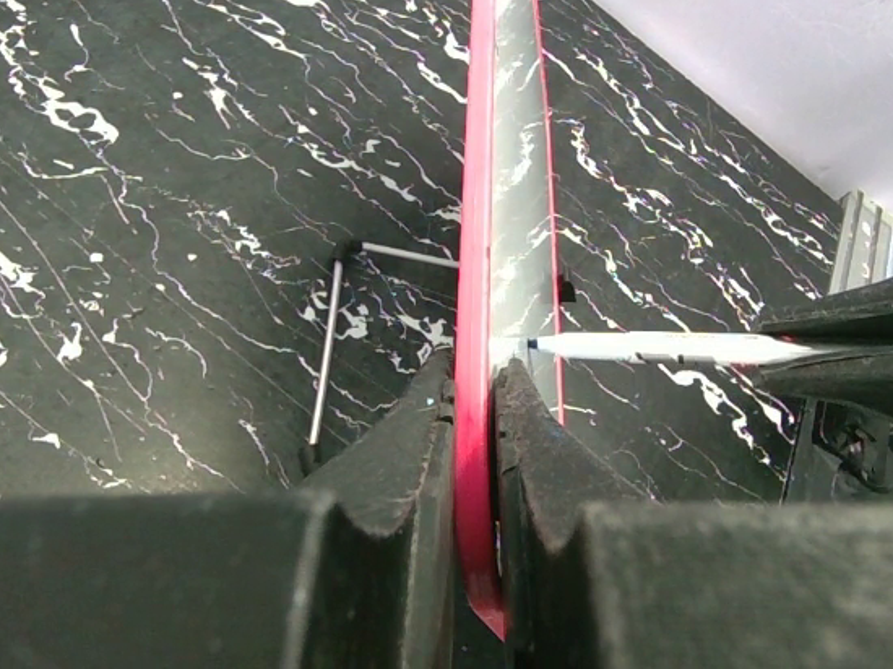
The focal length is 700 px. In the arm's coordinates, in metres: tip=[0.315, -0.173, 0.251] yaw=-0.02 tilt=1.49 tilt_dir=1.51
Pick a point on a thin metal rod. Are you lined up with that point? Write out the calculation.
Thin metal rod: pixel (335, 291)
Where the gripper would land if it went straight down: (476, 370)
Gap right in the image ~ 0.019 m, after correcting for the viewing angle (in raw pixels, the point is left of the landing spot)
Gap up in the image ~ 0.173 m
Image right, in the arm's axes = (cos(yaw), sin(yaw)) = (cos(-0.02), sin(-0.02)) = (1.000, -0.020)
Image up, in the arm's axes = (-sin(yaw), cos(yaw)) = (0.020, 1.000)
Move = gap right * image right + gap up * image up = 0.019 * (1.000, -0.020) + 0.173 * (0.020, 1.000) = (0.022, 0.173) m
New position = tip + move = (0.315, -0.173) + (0.022, 0.173) = (0.337, 0.000) m
Distance to move = sqrt(0.022**2 + 0.173**2) = 0.174 m
Lined up (within 0.02 m)? 0.174 >= 0.02, so no
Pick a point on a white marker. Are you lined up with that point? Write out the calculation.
White marker: pixel (789, 351)
Where the gripper would land if it went straight down: (476, 370)
Gap right in the image ~ 0.108 m
Gap up in the image ~ 0.035 m
Image right, in the arm's axes = (cos(yaw), sin(yaw)) = (cos(-0.02), sin(-0.02)) = (1.000, -0.020)
Image up, in the arm's axes = (-sin(yaw), cos(yaw)) = (0.020, 1.000)
Move = gap right * image right + gap up * image up = 0.108 * (1.000, -0.020) + 0.035 * (0.020, 1.000) = (0.109, 0.033) m
New position = tip + move = (0.315, -0.173) + (0.109, 0.033) = (0.424, -0.140) m
Distance to move = sqrt(0.109**2 + 0.033**2) = 0.114 m
Lined up (within 0.02 m)? 0.114 >= 0.02, so no
